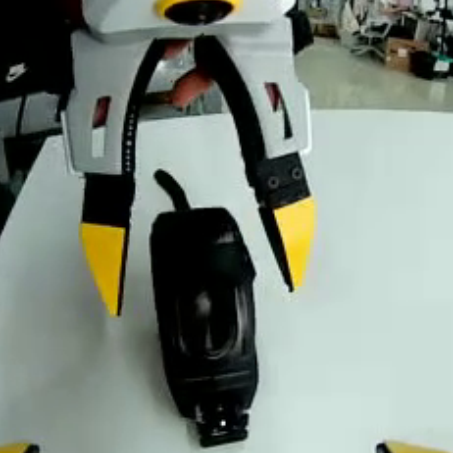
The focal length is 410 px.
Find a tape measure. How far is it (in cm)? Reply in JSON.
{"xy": [204, 304], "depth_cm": 17.7}
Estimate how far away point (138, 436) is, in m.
0.192
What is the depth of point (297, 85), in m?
0.173
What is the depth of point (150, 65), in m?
0.169
